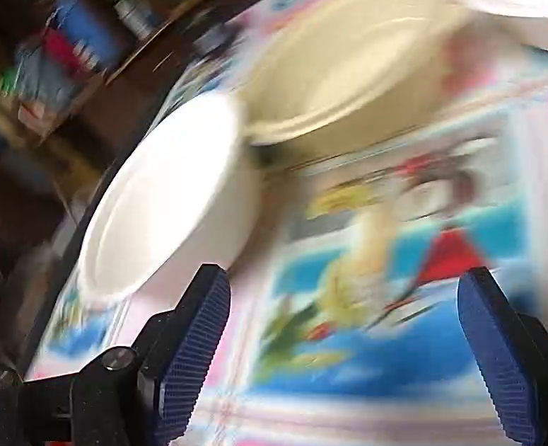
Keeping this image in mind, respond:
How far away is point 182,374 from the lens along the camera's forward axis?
0.291 feet

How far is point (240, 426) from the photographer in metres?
0.184

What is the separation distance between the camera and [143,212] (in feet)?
1.014

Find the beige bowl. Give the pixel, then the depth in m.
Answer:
(357, 54), 0.287 m

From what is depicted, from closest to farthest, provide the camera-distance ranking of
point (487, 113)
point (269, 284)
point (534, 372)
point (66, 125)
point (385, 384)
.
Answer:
point (534, 372) → point (385, 384) → point (487, 113) → point (269, 284) → point (66, 125)

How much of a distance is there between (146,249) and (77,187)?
2299 mm

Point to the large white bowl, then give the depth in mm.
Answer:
(166, 196), 310 mm

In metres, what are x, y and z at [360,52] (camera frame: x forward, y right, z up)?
(0.285, 0.059, 0.120)

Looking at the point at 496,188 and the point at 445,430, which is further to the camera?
the point at 496,188

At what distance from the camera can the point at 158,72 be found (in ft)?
4.846

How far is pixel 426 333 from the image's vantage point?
5.99 inches

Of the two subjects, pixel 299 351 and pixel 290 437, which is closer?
pixel 290 437

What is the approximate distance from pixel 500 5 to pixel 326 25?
15.1 centimetres

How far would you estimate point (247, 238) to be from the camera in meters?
0.241

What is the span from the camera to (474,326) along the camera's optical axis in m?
0.100

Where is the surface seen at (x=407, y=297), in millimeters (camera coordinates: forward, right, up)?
(167, 52, -31)

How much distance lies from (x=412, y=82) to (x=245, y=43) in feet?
1.207

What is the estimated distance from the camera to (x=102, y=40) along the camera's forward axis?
1529mm

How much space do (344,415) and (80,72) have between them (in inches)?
80.03
